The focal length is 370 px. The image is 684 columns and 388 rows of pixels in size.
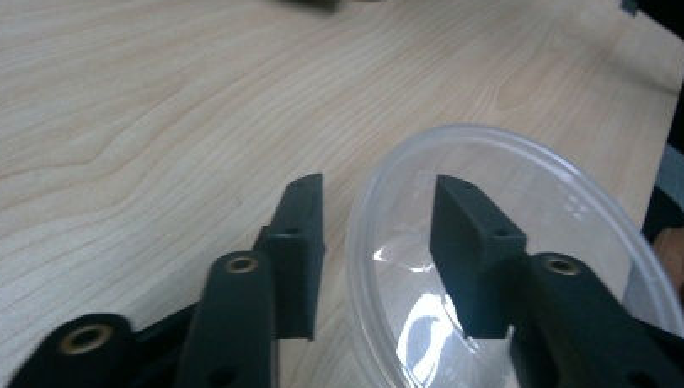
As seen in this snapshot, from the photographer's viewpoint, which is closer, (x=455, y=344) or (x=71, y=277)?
(x=71, y=277)

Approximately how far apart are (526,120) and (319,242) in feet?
0.79

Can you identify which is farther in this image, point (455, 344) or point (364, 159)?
point (364, 159)

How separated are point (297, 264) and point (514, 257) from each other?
4.5cm

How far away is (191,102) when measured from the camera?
0.19 m

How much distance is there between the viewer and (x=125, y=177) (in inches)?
6.37

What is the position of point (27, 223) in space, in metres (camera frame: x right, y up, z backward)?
(-0.123, -0.012, -0.142)

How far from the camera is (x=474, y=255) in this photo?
7.9cm

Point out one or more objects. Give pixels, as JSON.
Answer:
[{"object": "bowl", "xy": [568, 189]}]

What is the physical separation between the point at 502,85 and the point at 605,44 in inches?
7.55

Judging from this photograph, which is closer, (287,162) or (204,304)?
(204,304)

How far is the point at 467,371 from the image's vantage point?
0.516ft

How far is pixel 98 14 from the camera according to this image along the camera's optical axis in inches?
8.05

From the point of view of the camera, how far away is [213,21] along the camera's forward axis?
228 millimetres

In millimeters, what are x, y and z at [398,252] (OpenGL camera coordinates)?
(28, -29, -180)

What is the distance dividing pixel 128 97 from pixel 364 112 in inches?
5.07

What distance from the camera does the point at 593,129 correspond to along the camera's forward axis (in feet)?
0.95

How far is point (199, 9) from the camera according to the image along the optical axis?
0.755ft
